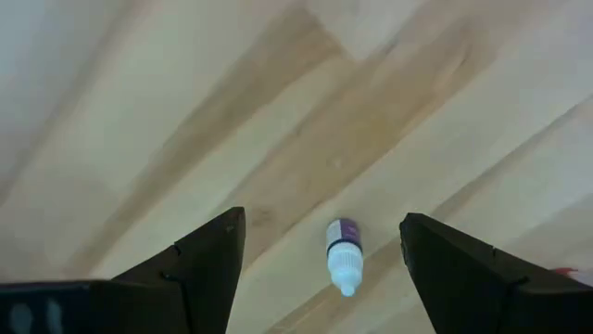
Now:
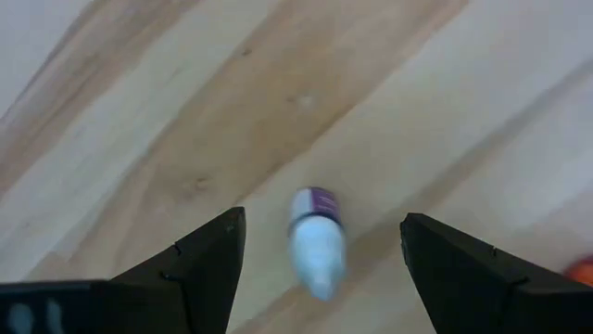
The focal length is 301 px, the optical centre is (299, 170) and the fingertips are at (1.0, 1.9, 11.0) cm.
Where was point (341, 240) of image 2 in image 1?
[360, 259]
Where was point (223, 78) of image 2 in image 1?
[283, 148]
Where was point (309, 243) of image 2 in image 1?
[339, 261]
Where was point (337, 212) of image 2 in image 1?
[359, 239]
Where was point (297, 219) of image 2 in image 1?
[331, 243]
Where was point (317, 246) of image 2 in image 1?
[344, 263]
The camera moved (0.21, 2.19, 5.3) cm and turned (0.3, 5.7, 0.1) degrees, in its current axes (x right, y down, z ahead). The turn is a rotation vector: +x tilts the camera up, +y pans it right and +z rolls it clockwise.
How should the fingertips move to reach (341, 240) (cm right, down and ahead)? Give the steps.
Same point in image 1: (360, 259)
Lens distortion: small
Corrected for the turn = (360, 259) rotated by (-0.3, -5.7, -0.1) degrees = (330, 259)
Shift in y = 259 − 240 = 19 px
Pixels from centre = 259 − 170 = 89 px
Depth = (focal length × move down − pixels from centre × move ahead) / shift = (301 × 2.19 − 89 × 5.3) / 19 = (659.19 − 471.7) / 19 = 187.49 / 19 = 9.9 cm
Right of the camera = (x − centre x) × depth / focal length = (341 − 299) × 9.9 / 301 = 1.4 cm
Down from the camera = (y − centre y) × depth / focal length = (240 − 170) × 9.9 / 301 = 2.3 cm
From the fingertips = (right, down, depth) − fingertips = (1.4, 2.3, 9.9) − (1.0, 1.9, 11.0) = (0.4, 0.4, -1.1) cm
Would the fingertips close on that exact spot? yes
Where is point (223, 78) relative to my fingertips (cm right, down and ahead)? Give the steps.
Same point in image 1: (283, 148)
Lens distortion: small
Corrected for the turn = (283, 148) rotated by (-0.3, -5.7, -0.1) degrees = (253, 149)
Shift in y = 149 − 78 = 71 px
Pixels from centre = 149 − 170 = -21 px
Depth = (focal length × move down − pixels from centre × move ahead) / shift = (301 × 2.19 − (-21) × 5.3) / 71 = (659.19 − (-111.3)) / 71 = 770.49 / 71 = 10.9 cm
Right of the camera = (x − centre x) × depth / focal length = (223 − 299) × 10.9 / 301 = -2.8 cm
Down from the camera = (y − centre y) × depth / focal length = (78 − 170) × 10.9 / 301 = -3.3 cm
From the fingertips = (right, down, depth) − fingertips = (-2.8, -3.3, 10.9) − (1.0, 1.9, 11.0) = (-3.8, -5.2, -0.1) cm
Would the fingertips close on that exact spot? no
